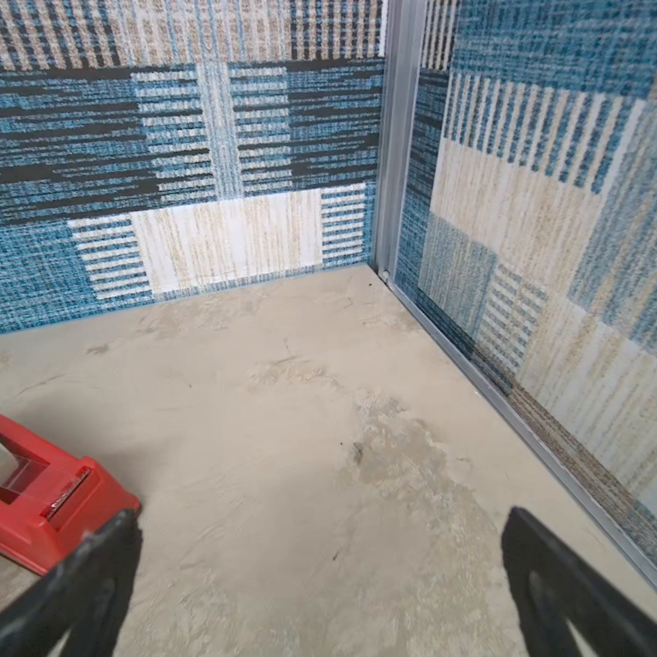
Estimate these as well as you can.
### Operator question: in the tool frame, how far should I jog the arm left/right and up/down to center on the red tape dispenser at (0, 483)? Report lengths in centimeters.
Left 21.2 centimeters, down 10.6 centimeters.

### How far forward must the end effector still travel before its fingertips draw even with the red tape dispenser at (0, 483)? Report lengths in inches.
Approx. 4.3 inches.

